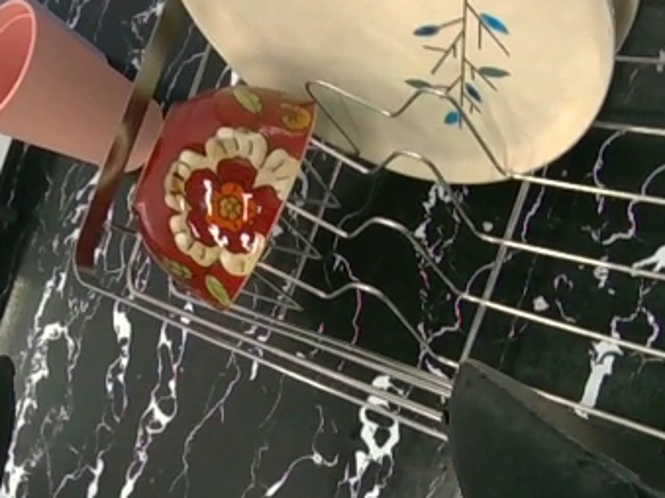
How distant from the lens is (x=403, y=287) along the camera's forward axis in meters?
0.41

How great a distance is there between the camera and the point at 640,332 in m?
0.34

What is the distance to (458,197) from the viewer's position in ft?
1.35

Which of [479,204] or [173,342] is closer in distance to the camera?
[479,204]

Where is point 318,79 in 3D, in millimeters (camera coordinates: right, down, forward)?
(-8, -84, 389)

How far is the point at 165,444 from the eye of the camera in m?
0.47

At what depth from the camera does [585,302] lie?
359mm

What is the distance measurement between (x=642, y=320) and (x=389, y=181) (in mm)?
153

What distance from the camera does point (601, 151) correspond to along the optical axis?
37.6 centimetres

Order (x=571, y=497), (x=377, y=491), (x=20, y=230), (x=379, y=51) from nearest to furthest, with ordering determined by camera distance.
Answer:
(x=571, y=497), (x=379, y=51), (x=377, y=491), (x=20, y=230)

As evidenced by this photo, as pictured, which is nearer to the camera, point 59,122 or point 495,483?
point 495,483

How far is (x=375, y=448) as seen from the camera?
0.39 meters

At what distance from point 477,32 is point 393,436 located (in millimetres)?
197

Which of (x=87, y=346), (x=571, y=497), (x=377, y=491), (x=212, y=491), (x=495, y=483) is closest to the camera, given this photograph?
(x=571, y=497)

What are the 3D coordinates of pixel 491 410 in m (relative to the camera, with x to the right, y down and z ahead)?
(0.025, 0.026, 0.127)

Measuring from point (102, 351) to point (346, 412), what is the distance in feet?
0.68

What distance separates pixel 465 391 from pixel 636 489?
0.05 meters

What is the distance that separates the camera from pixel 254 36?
0.39 m

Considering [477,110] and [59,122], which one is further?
[59,122]

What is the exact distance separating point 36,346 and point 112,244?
107 mm

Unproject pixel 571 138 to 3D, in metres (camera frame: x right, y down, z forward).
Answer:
(0.096, -0.045, 0.328)

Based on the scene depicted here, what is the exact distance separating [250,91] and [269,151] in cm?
4.1

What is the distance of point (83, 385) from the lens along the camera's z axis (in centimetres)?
53.2
